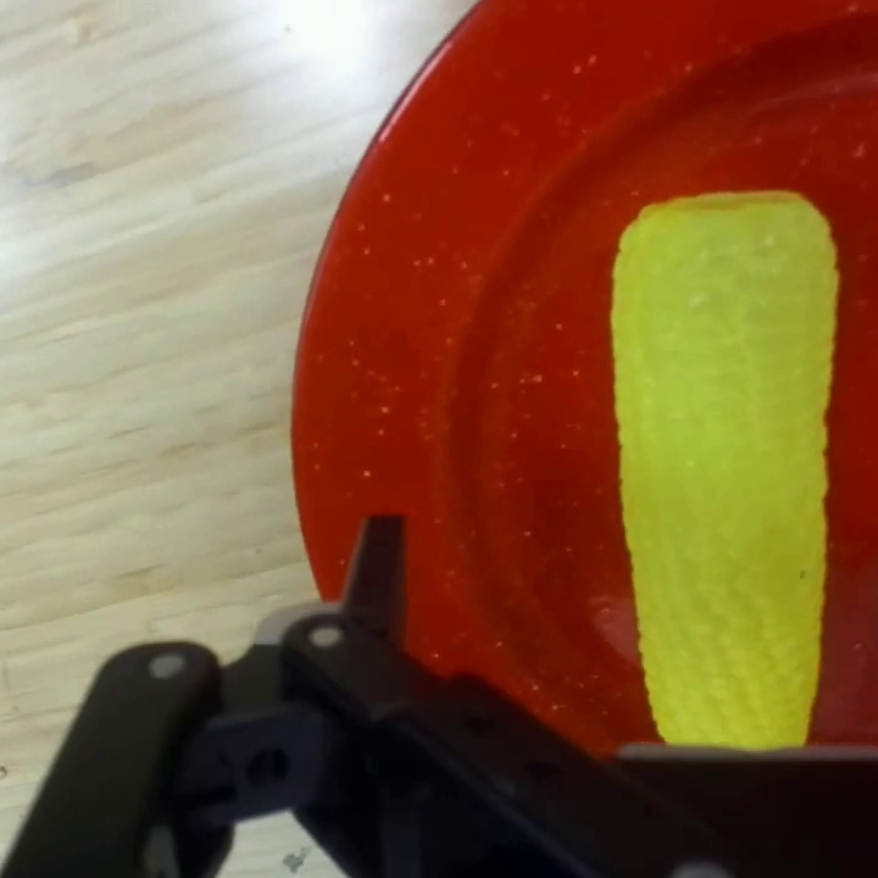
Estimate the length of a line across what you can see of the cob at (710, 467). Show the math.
Actual size ≈ 4.0 cm
Edges: (619, 463), (826, 473)
Size in the image = √((826 - 619)² + (473 - 463)²) = 207 px
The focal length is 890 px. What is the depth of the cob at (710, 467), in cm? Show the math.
Distance from the camera = focal length × actual size / size in the image = 890 × 4.0 / 207 = 17.2 cm
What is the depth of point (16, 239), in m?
0.22
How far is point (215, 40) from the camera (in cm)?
19.6
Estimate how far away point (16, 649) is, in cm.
26.9
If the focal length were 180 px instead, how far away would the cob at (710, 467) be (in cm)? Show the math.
Distance from the camera = focal length × actual size / size in the image = 180 × 4.0 / 207 = 3.5 cm
